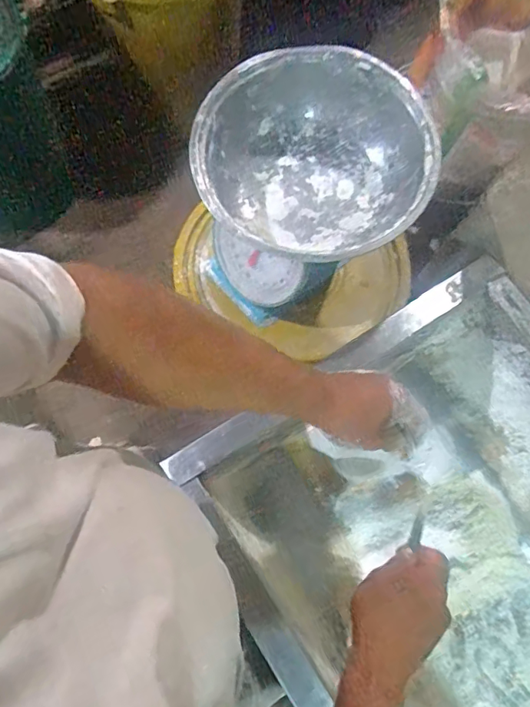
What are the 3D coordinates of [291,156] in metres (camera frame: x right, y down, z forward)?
(0.038, -0.284, 0.707)

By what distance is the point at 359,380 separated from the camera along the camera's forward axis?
0.453 m

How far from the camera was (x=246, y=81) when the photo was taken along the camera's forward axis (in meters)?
0.641

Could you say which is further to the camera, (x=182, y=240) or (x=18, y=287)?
(x=182, y=240)

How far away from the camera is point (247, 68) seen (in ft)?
2.078

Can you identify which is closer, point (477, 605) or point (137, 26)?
point (477, 605)

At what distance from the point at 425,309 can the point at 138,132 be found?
1.281m

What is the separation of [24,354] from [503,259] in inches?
24.49

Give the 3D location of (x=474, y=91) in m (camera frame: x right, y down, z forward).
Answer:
(0.351, -0.439, 0.824)

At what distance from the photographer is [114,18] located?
4.021ft

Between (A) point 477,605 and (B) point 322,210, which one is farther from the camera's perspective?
(A) point 477,605

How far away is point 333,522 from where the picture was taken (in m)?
0.838

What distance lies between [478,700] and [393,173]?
32.17 inches

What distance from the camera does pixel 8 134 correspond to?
1.303 meters

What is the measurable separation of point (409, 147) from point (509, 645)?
78.8 cm

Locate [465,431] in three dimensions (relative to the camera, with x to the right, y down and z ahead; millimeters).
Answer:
(341, 133, 837)

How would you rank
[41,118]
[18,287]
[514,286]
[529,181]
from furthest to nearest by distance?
[41,118] > [514,286] > [529,181] > [18,287]

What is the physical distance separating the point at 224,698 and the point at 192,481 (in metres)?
0.255

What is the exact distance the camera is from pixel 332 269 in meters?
0.834

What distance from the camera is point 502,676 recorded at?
30.99 inches

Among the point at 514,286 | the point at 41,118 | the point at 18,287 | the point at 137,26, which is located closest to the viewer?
the point at 18,287

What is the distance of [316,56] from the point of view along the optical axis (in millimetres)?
636

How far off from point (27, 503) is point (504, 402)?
2.379ft
